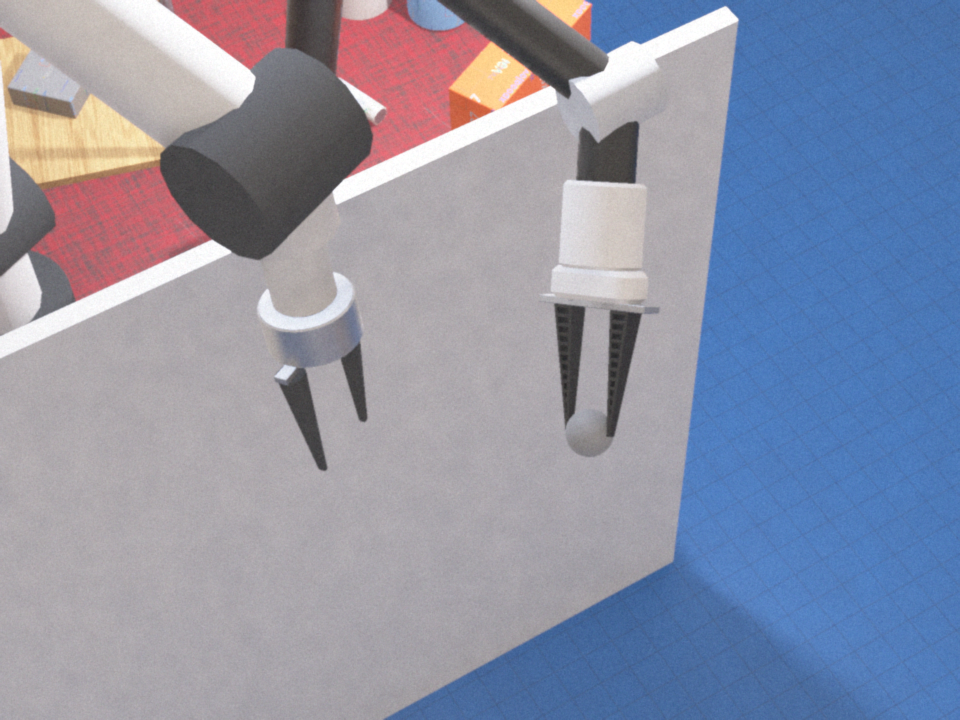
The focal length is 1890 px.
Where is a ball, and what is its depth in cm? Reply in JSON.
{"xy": [588, 433], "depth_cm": 153.4}
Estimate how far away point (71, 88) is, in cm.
205.2
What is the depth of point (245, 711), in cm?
223.4
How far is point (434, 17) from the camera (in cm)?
211.9
